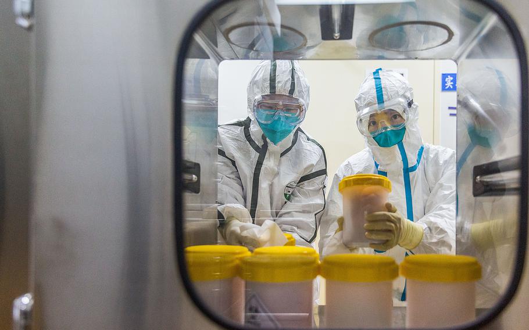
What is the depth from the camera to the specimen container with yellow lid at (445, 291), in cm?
66.9
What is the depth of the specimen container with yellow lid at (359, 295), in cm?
66.7
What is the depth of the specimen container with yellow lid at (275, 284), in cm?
68.0
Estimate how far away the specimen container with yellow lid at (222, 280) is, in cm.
74.0
